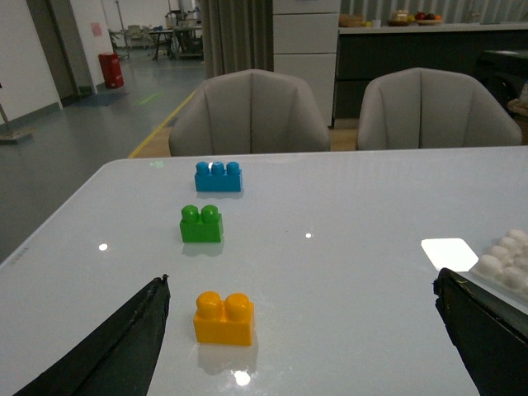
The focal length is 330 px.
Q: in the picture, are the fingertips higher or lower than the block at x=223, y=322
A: In the picture, the fingertips appear higher than the block at x=223, y=322.
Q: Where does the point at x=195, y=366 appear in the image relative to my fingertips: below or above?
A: The point at x=195, y=366 appears below the fingertips in the image.
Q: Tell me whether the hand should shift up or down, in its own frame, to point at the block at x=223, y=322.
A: Shift down.
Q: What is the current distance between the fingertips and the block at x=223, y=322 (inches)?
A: 11.1 in away.
